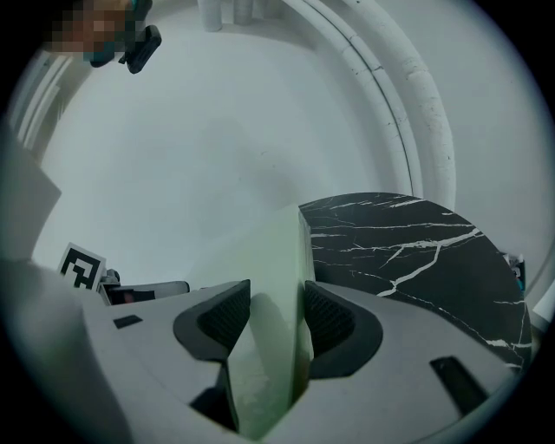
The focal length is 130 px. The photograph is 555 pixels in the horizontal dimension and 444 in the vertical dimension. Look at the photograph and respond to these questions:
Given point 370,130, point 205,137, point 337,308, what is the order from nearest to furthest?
point 337,308 < point 205,137 < point 370,130

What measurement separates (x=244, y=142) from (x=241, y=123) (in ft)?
0.31

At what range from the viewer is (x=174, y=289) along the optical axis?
0.14 meters

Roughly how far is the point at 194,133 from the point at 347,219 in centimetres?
69.6

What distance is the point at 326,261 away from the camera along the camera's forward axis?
0.700ft

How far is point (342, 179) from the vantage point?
0.66m

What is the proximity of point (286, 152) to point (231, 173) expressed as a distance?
271mm

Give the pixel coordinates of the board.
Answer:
(277, 278)

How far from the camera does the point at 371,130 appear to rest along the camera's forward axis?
0.56 metres

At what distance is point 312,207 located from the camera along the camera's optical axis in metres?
0.47

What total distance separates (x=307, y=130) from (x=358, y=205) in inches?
18.74

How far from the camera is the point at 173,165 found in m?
0.48

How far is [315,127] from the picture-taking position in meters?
0.57

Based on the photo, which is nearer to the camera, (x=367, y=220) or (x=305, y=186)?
(x=367, y=220)

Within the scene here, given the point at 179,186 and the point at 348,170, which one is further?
the point at 348,170

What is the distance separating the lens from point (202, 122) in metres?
0.47

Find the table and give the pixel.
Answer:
(408, 251)

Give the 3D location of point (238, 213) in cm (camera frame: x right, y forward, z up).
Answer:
(-18.6, 59.8, 2.9)

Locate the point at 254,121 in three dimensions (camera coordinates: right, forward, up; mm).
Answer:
(-110, 513, 449)
